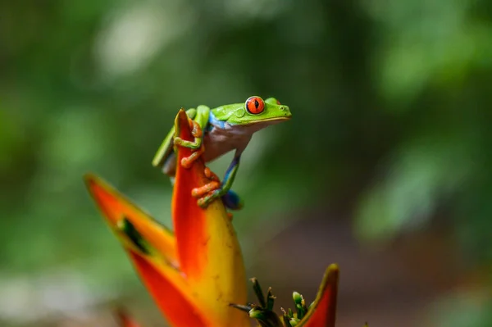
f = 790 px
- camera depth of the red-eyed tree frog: 24.9 centimeters.
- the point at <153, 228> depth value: 26.0 centimeters.
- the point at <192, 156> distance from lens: 23.3 centimeters.
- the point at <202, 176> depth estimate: 23.7 centimeters.
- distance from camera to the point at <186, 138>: 23.3 centimeters.
